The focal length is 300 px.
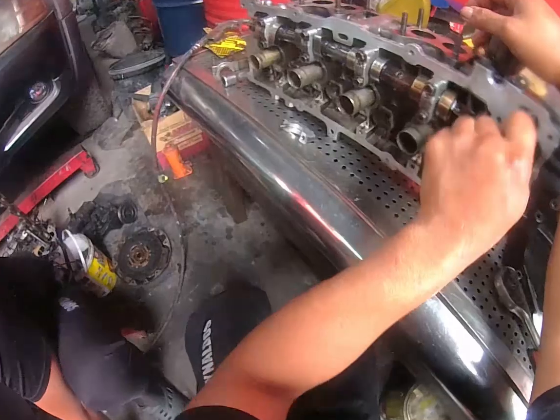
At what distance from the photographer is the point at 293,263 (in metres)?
1.014

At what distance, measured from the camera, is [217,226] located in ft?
3.597

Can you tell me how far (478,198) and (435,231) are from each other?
0.042 m

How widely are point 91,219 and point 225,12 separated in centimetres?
96.2

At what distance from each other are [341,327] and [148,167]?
4.208 feet

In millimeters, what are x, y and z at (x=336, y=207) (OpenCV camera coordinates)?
(71, -3, 374)

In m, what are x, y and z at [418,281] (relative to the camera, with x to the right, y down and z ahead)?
(0.103, 0.051, 0.201)

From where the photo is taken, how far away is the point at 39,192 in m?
1.030

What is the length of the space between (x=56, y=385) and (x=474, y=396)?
0.658m

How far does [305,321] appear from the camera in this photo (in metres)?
0.239

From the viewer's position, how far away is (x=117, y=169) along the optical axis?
1.286 metres

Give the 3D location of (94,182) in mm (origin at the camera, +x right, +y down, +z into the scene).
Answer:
(-875, -152, 1231)

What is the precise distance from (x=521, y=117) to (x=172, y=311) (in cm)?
101.1

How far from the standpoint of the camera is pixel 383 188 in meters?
0.391

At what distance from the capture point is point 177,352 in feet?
2.739

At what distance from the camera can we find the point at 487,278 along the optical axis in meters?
0.317

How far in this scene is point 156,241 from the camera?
1025 mm
